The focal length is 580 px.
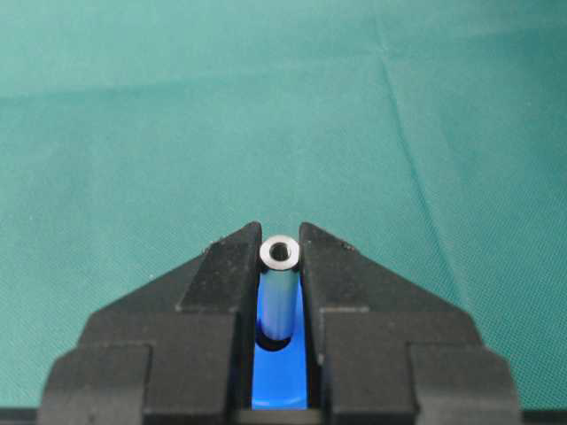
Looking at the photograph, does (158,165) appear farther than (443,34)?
No

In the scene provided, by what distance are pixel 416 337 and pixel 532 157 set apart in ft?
0.780

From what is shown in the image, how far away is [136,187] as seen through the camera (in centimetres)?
28.6

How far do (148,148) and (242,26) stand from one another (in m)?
0.100

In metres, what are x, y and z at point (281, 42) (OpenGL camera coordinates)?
(0.001, 0.104, -0.334)

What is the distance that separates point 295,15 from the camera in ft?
1.130

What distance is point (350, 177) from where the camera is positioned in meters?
0.288

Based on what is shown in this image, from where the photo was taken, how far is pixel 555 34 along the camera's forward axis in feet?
1.098

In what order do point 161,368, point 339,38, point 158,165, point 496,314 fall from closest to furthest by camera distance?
point 161,368 → point 496,314 → point 158,165 → point 339,38

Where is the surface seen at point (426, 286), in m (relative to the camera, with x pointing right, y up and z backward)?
(0.066, -0.029, -0.258)

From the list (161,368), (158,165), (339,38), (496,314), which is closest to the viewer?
(161,368)

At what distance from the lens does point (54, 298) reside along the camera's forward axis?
257 mm

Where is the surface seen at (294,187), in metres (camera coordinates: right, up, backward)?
(0.007, 0.017, -0.285)

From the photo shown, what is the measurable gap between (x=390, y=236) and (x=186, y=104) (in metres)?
0.131

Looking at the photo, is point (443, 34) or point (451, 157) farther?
point (443, 34)

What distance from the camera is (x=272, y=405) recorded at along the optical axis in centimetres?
18.6

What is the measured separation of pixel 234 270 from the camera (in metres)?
0.116

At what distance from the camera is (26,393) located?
237mm

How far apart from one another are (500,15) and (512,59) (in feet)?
0.117

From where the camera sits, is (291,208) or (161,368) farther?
(291,208)

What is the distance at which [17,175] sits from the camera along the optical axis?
0.290 m

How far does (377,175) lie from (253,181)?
0.204 feet

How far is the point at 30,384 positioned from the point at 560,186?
260mm
